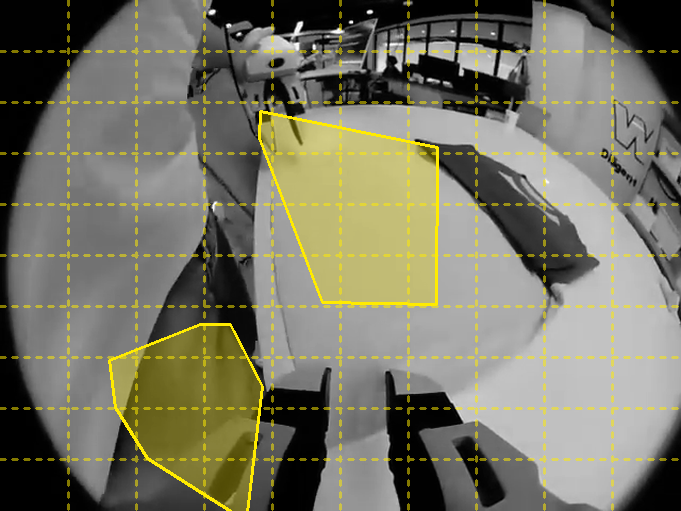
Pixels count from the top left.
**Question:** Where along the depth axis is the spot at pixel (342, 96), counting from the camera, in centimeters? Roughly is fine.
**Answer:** 322 cm

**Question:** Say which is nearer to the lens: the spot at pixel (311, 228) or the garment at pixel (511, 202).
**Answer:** the spot at pixel (311, 228)

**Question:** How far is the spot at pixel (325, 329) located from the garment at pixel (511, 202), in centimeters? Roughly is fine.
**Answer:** 29 cm

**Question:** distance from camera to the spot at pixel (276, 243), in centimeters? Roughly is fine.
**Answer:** 20 cm

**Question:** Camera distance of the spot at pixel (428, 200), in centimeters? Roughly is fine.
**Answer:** 25 cm

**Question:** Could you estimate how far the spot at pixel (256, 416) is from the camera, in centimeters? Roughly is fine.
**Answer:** 6 cm

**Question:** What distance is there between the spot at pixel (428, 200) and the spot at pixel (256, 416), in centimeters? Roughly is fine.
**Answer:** 26 cm

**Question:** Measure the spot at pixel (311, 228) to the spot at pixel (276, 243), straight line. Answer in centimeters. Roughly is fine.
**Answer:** 4 cm

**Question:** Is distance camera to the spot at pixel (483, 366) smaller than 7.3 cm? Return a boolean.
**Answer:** false

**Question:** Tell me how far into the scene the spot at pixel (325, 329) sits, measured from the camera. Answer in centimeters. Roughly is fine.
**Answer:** 15 cm

